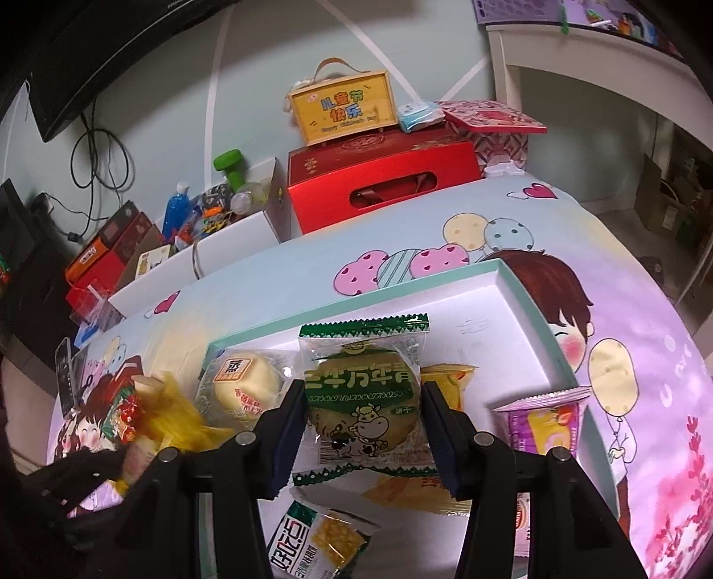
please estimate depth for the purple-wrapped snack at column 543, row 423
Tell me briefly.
Somewhere near 12.1 cm.

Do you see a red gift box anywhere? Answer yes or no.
Yes.

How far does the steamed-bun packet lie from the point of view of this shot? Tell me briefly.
Its depth is about 18.4 cm.

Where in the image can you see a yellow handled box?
column 343, row 111

